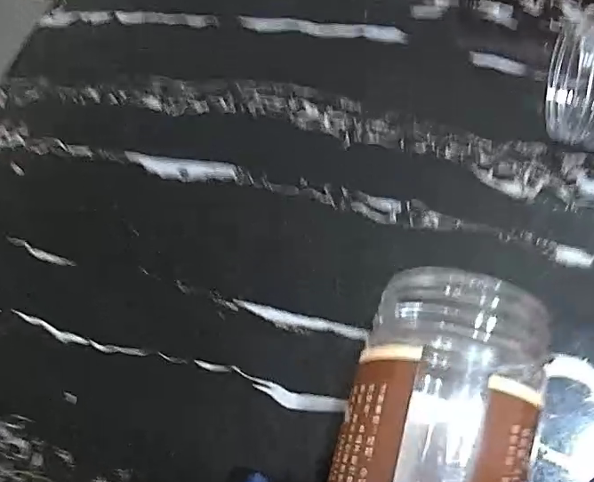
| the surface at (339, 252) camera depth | 22.3 cm. |
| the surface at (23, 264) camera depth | 24.4 cm. |
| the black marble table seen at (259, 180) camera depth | 24.3 cm. |
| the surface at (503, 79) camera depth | 25.4 cm. |
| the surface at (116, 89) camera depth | 28.3 cm. |
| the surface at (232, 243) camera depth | 23.2 cm. |
